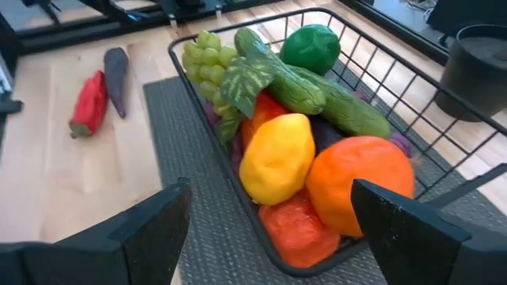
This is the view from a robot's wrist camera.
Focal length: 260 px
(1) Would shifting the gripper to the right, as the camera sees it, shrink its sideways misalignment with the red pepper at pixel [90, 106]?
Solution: no
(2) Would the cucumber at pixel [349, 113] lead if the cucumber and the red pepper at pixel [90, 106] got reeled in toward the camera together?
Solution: yes
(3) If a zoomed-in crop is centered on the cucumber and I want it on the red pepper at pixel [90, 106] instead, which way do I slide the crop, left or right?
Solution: left
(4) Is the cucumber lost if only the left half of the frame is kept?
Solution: yes
